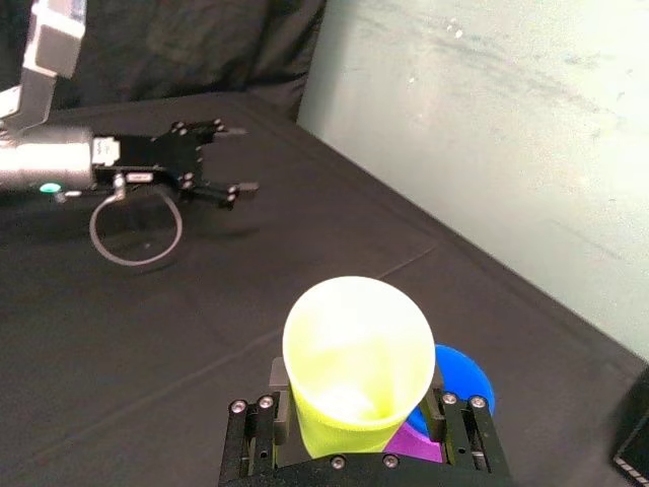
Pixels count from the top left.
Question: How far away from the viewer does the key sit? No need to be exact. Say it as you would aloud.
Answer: not visible

Question: Quick one: depth of the spot at pixel [424, 258]? No need to be exact. Say it as you would aloud.
Answer: fifty centimetres

Question: Tell me the distance from the camera to the spot at pixel [519, 150]. No need to be exact. Say it as you would aloud.
Answer: seventy-one centimetres

